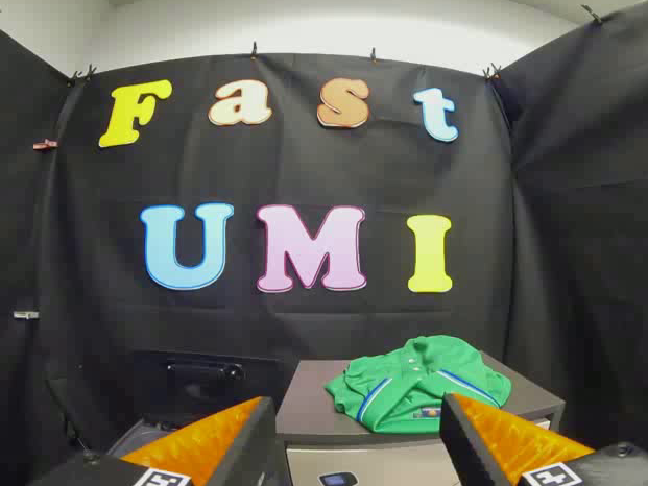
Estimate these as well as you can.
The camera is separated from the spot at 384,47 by 48.6 in.
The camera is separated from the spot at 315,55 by 47.1 in.
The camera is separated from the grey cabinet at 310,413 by 14.9 in.
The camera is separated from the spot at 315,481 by 12.3 in.
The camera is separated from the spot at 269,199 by 43.0 in.
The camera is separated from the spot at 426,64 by 49.0 in.
